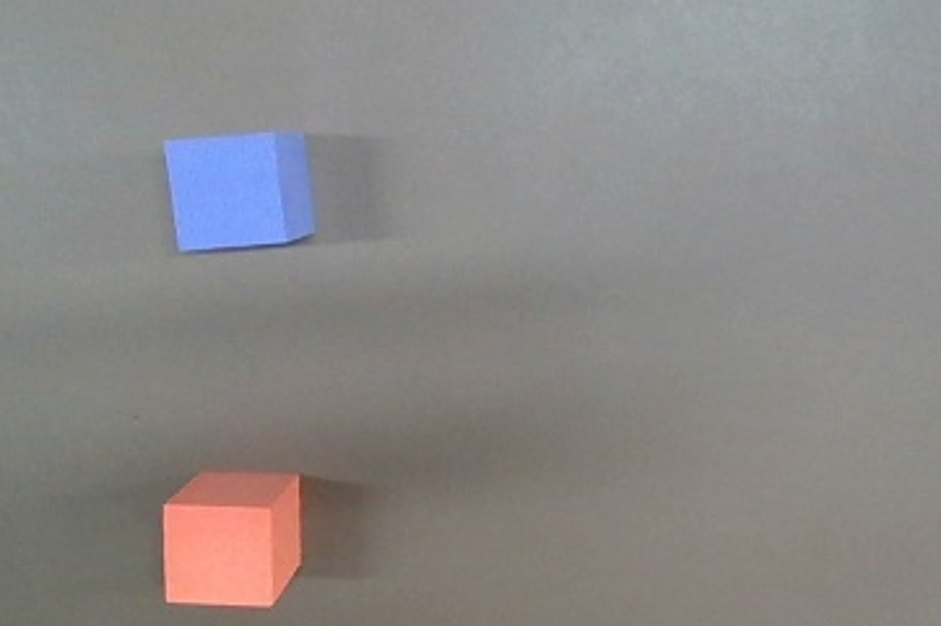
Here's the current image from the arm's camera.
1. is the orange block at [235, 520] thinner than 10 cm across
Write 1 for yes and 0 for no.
1
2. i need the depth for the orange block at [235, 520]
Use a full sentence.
The orange block at [235, 520] lies at roughly 57.0 cm from the camera.
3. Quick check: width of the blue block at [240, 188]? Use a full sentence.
To grasp the blue block at [240, 188], the gripper must open about 7.4 cm.
